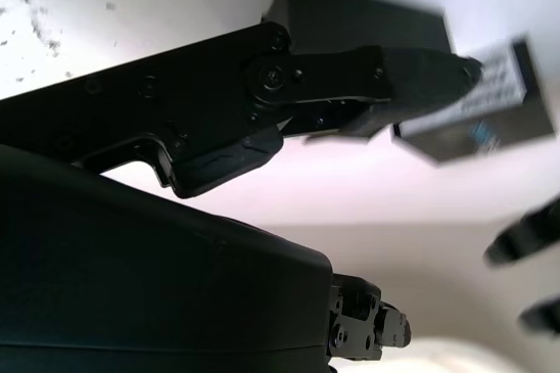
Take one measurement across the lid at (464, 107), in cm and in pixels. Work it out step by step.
Real size: about 9.1 cm
Edge pixels: (391, 131), (541, 84)
Size in pixels = sqrt((541 - 391)^2 + (131 - 84)^2) = 157 px
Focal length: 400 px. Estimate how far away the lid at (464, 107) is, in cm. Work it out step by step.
Distance from the camera = focal length * real size / size in pixels = 400 * 9.1 / 157 = 23.2 cm
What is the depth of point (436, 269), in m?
1.089
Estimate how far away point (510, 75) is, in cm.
23.5
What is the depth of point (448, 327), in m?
1.010
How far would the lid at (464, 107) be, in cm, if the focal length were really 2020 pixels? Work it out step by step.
Distance from the camera = focal length * real size / size in pixels = 2020 * 9.1 / 157 = 117.1 cm
